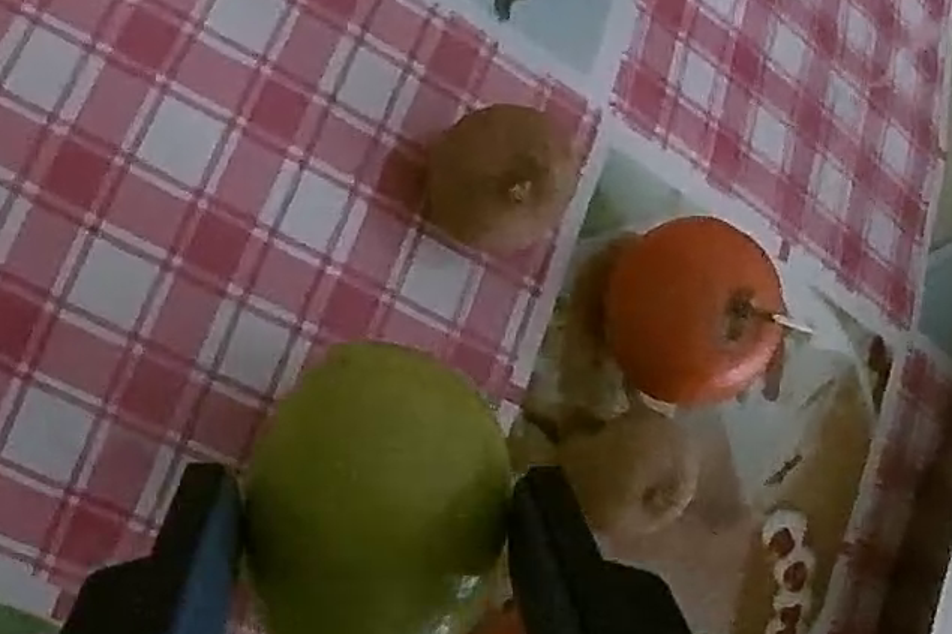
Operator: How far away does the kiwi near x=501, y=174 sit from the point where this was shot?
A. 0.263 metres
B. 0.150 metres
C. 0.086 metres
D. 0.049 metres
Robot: B
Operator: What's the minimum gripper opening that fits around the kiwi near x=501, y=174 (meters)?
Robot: 0.025 metres
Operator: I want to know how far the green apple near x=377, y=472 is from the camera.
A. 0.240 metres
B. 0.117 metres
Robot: B
